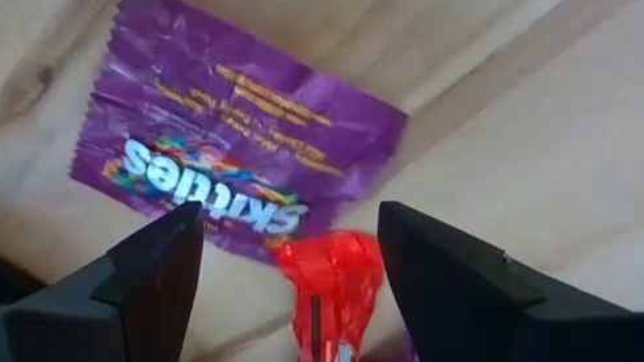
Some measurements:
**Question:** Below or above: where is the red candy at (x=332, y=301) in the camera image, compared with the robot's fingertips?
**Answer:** The red candy at (x=332, y=301) appears below the robot's fingertips in the camera image.

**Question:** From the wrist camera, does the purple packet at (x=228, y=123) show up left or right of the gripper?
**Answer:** Left, judging by the image.

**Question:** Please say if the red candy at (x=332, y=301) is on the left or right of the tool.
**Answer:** Right, I think.

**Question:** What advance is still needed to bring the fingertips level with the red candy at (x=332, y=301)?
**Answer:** Close to 1.7cm.

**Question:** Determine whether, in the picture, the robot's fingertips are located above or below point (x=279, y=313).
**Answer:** In the picture, the robot's fingertips are above point (x=279, y=313).

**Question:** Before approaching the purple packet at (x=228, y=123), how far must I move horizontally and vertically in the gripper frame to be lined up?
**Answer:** Move 1.9cm left and 2.1cm up.

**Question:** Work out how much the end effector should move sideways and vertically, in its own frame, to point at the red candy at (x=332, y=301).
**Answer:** It's 1.4cm right and 3.9cm down.

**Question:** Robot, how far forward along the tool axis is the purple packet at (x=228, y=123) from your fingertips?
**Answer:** About 1.9cm.

